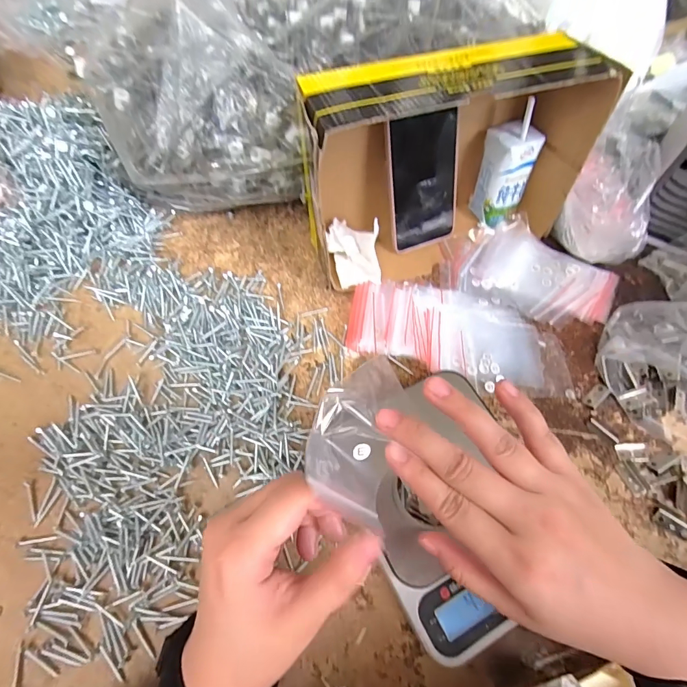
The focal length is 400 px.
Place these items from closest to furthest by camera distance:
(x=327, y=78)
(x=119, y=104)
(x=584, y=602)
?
(x=584, y=602), (x=327, y=78), (x=119, y=104)

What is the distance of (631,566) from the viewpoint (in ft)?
0.65

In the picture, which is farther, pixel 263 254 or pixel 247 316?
pixel 263 254

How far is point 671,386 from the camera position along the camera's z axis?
0.40m

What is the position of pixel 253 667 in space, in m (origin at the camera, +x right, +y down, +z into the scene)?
(-0.043, 0.156, 0.195)

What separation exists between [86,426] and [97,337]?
0.10 metres

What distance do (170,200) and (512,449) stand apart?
47.2cm

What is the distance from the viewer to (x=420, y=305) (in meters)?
0.42

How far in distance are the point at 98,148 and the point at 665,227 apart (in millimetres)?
683

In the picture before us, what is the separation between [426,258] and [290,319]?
177 mm

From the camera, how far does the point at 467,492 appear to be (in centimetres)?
19.8

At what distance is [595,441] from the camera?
382 millimetres

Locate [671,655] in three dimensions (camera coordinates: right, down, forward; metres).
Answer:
(0.153, 0.146, 0.189)

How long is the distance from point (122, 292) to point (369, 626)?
0.40 meters

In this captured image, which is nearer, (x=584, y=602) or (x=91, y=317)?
(x=584, y=602)

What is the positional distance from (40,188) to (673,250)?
737mm

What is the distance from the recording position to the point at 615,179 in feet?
1.39

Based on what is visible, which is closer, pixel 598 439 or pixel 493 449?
pixel 493 449

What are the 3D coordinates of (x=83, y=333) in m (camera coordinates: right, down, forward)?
(-0.272, -0.011, 0.423)

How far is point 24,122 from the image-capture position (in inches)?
18.19

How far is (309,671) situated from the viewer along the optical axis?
0.968 feet

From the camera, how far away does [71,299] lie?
0.44m

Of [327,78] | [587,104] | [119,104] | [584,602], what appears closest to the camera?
[584,602]
